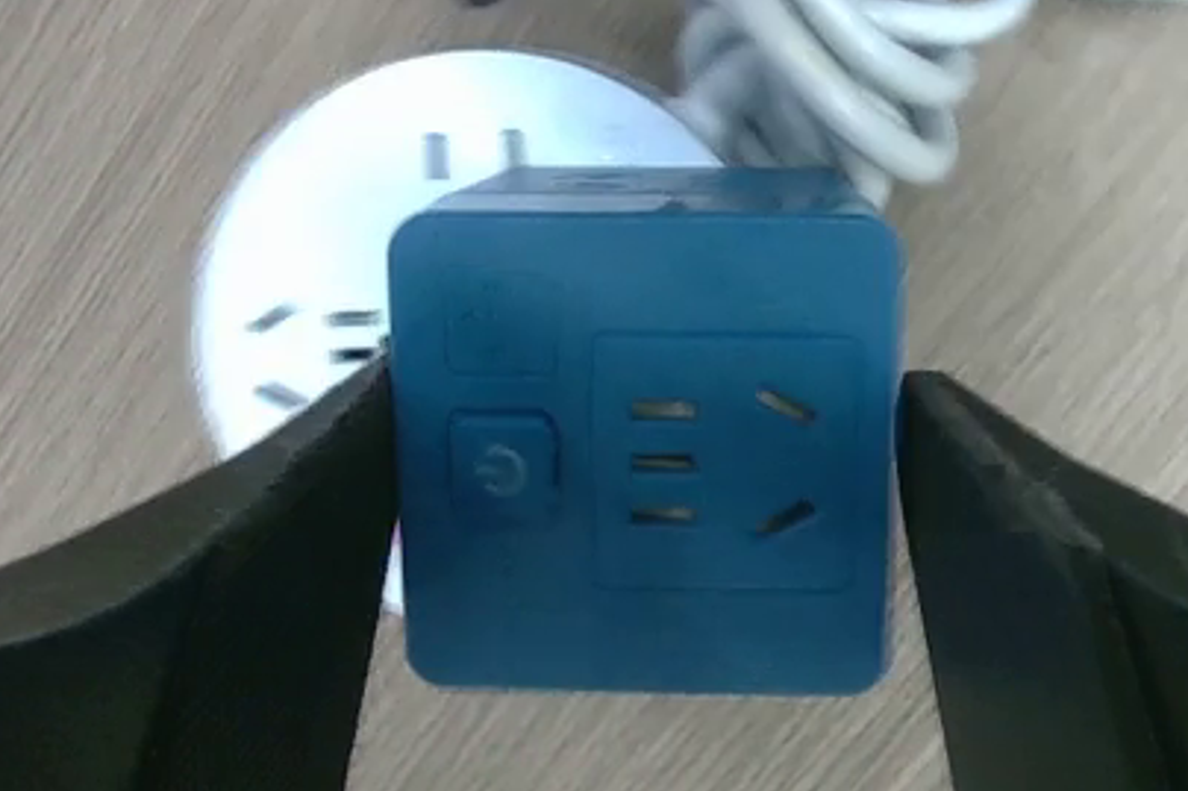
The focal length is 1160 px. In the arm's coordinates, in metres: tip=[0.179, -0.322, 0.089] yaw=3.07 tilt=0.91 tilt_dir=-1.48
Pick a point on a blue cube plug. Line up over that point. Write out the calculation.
Blue cube plug: at (648, 360)
Where the gripper would land: (662, 397)
Offset right in the picture ≈ 0.003 m
Offset up in the picture ≈ 0.006 m
Picture right, in the arm's axes = (cos(yaw), sin(yaw)) = (cos(3.07), sin(3.07)) = (-0.997, 0.072)
Picture up, in the arm's axes = (-sin(yaw), cos(yaw)) = (-0.072, -0.997)
Move = offset right · picture right + offset up · picture up = 0.003 · (-0.997, 0.072) + 0.006 · (-0.072, -0.997) = (-0.003, -0.006) m
Goal = tip + move = (0.179, -0.322) + (-0.003, -0.006) = (0.176, -0.328) m
Length of the move = √((-0.003)² + (-0.006)²) = 0.007 m
Lined up before moving (within 0.02 m)? 0.007 < 0.02, so yes
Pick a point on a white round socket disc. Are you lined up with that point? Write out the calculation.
White round socket disc: at (289, 280)
Where the gripper would land: (662, 397)
Offset right in the picture ≈ -0.077 m
Offset up in the picture ≈ 0.015 m
Picture right, in the arm's axes = (cos(yaw), sin(yaw)) = (cos(3.07), sin(3.07)) = (-0.997, 0.072)
Picture up, in the arm's axes = (-sin(yaw), cos(yaw)) = (-0.072, -0.997)
Move = offset right · picture right + offset up · picture up = -0.077 · (-0.997, 0.072) + 0.015 · (-0.072, -0.997) = (0.076, -0.020) m
Goal = tip + move = (0.179, -0.322) + (0.076, -0.020) = (0.255, -0.342) m
Length of the move = √(0.076² + (-0.020)²) = 0.079 m
Lined up (within 0.02 m)? 0.079 ≥ 0.02, so no
